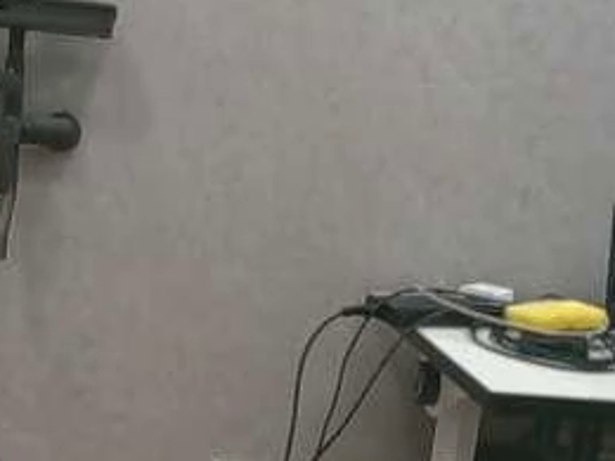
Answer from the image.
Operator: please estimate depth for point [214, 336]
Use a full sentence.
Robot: Point [214, 336] sits 1.48 m from the camera.
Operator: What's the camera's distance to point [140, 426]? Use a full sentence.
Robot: The image puts point [140, 426] at a depth of 1.47 m.
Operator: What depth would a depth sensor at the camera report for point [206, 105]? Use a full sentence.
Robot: Along the camera's viewing axis, point [206, 105] is 1.42 m out.
